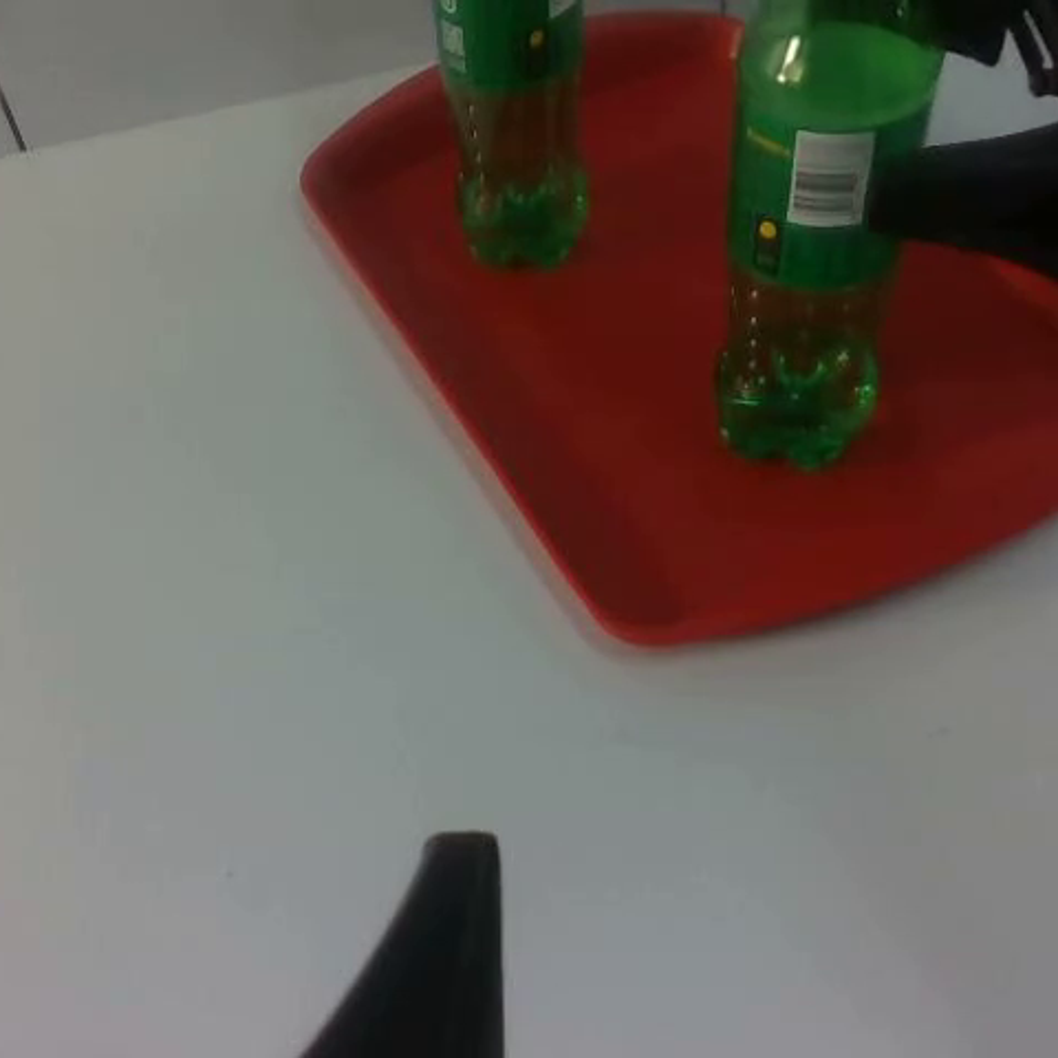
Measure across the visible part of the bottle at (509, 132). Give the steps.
Real size ~ 5.3 cm
Edges: (458, 134), (579, 131)
Size in pixels = sqrt((579 - 458)**2 + (134 - 131)**2) = 121 px
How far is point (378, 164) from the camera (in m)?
0.679
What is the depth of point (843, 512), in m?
0.516
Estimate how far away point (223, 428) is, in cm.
58.0
